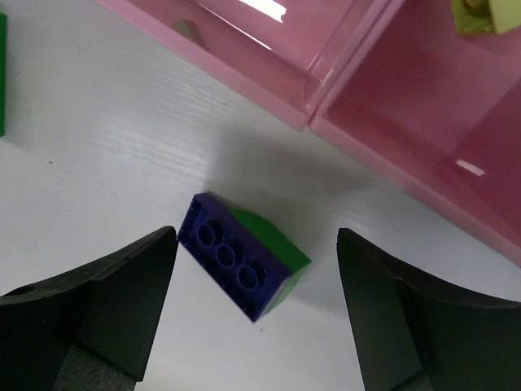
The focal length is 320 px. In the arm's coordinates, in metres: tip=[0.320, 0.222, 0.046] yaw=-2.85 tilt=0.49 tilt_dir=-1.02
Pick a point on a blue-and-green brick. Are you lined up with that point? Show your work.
Blue-and-green brick: pixel (245, 261)
Going straight down, the gripper lands at: (262, 214)
Gap right in the image ≈ -0.004 m
Gap up in the image ≈ -0.014 m
Image right, in the arm's axes = (cos(yaw), sin(yaw)) = (cos(-2.85), sin(-2.85)) = (-0.958, -0.287)
Image up, in the arm's axes = (-sin(yaw), cos(yaw)) = (0.287, -0.958)
Move = gap right × image right + gap up × image up = -0.004 × (-0.958, -0.287) + (-0.014) × (0.287, -0.958) = (0.000, 0.015) m
New position = tip + move = (0.320, 0.222) + (0.000, 0.015) = (0.320, 0.237) m
Distance to move = √(0.000² + 0.015²) = 0.015 m
Lined up (within 0.02 m)? 0.015 < 0.02, so yes
